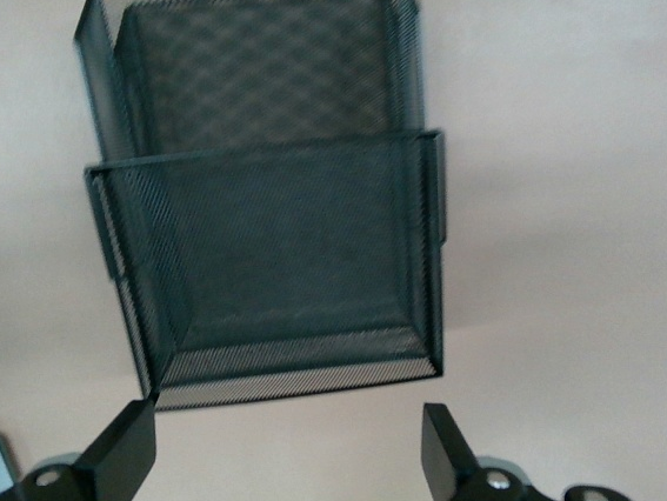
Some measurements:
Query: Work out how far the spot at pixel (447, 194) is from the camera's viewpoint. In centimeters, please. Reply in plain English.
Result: In camera coordinates, the spot at pixel (447, 194) has a depth of 49.1 cm.
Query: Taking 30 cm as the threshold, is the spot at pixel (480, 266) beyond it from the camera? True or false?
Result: true
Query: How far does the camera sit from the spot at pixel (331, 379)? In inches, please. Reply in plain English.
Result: In camera coordinates, the spot at pixel (331, 379) has a depth of 15.4 in.
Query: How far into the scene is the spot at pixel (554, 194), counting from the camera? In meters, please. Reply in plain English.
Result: Measured from the camera, the spot at pixel (554, 194) is 0.502 m away.
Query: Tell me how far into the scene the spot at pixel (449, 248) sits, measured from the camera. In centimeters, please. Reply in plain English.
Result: The spot at pixel (449, 248) has a depth from the camera of 50.8 cm.
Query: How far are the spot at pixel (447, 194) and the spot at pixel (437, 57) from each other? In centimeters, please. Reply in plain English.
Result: The straight-line distance between the spot at pixel (447, 194) and the spot at pixel (437, 57) is 13.9 cm.
